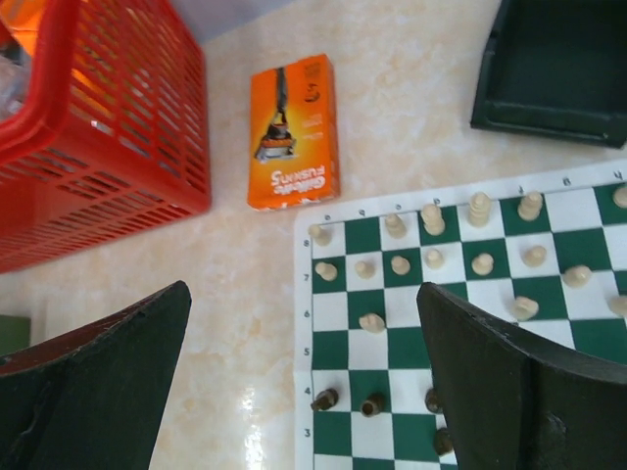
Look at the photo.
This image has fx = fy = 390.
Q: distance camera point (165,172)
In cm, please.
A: About 38.0 cm
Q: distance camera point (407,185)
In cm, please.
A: About 38.8 cm
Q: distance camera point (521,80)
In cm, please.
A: About 36.7 cm
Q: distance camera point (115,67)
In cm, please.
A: About 33.5 cm
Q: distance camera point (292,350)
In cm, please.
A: About 38.4 cm
